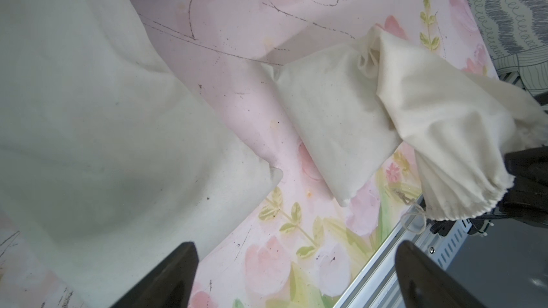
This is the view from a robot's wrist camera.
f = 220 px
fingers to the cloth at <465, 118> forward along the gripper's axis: 8.6 centimeters.
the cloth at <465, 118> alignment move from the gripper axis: 12.6 centimeters to the right / 2.3 centimeters up.
